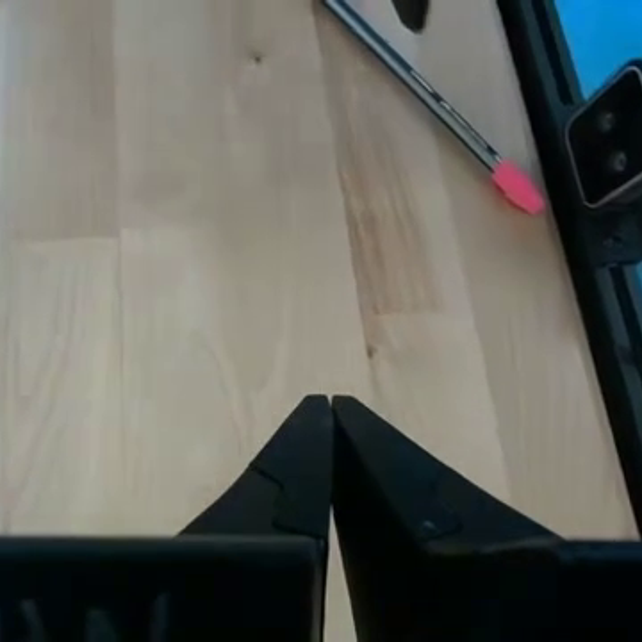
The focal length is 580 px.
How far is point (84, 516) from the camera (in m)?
0.20
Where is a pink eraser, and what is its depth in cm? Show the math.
Position in the image: (510, 179)
Endpoints: (496, 166), (542, 212)
Size in the image = sqrt((542 - 496)^2 + (212 - 166)^2) = 65 px
Real size ≈ 2.9 cm
Depth = focal length * real size / size in the image = 580 * 2.9 / 65 = 25.9 cm
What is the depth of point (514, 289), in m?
0.24
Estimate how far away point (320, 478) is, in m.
0.07
